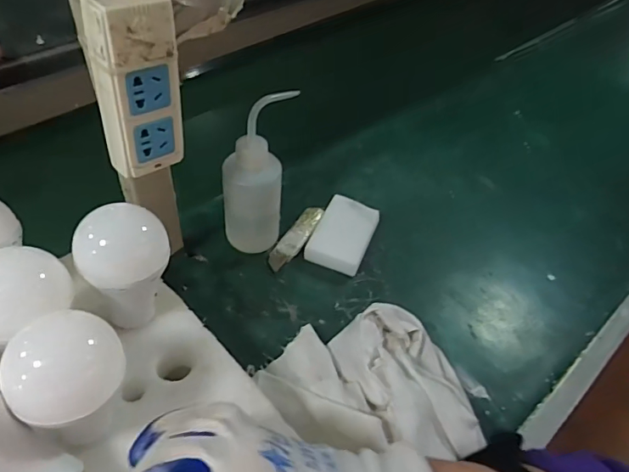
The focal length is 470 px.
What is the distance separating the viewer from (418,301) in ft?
1.72

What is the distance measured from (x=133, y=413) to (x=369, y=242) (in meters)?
0.32

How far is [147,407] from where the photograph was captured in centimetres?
33.1

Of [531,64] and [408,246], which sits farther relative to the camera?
[531,64]

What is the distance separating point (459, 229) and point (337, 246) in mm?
169

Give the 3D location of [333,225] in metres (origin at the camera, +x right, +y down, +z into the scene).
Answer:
(0.022, -0.013, 0.562)

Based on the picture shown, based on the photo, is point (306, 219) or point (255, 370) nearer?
point (255, 370)

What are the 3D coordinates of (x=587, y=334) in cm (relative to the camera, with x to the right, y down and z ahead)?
(28.9, 10.4, 51.3)

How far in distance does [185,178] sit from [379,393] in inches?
31.94

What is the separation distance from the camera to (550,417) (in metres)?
0.44

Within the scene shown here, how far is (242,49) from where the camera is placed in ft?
3.34

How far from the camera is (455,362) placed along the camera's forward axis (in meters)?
0.48

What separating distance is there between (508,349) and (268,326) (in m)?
0.25

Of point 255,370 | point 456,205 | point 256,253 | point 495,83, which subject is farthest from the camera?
point 495,83

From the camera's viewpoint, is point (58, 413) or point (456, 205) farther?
point (456, 205)

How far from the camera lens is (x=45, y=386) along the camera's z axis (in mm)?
258

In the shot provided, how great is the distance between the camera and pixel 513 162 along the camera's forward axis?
2.431 feet

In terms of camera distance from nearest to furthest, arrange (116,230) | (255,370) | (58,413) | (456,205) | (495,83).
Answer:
(58,413) < (116,230) < (255,370) < (456,205) < (495,83)

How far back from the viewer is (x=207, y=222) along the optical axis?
0.57m

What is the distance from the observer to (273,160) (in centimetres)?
48.1

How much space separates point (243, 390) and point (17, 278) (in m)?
0.17

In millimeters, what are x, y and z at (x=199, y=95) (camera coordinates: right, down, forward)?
(-256, -311, 1037)
